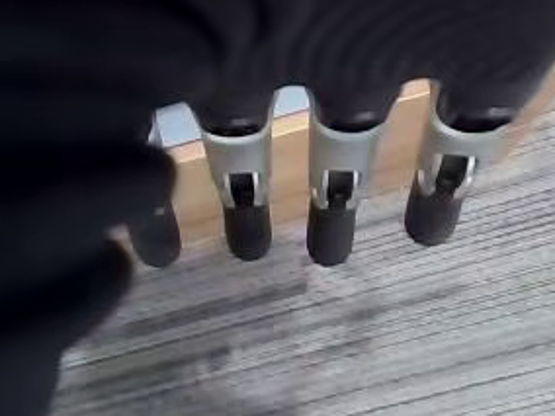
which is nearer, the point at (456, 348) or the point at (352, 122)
The point at (352, 122)
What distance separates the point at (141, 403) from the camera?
66 cm
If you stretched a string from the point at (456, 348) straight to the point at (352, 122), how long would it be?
57 cm
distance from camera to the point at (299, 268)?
70 cm
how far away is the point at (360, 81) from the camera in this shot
11 cm
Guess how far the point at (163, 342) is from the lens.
68 cm
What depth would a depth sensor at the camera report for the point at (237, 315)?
68 cm
